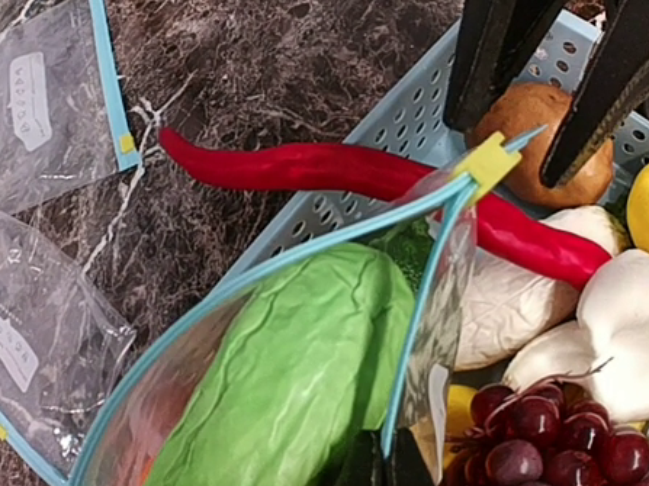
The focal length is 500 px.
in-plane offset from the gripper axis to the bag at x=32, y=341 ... 22.9 cm left; 11.6 cm down
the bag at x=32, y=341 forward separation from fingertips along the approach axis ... 13.7 cm
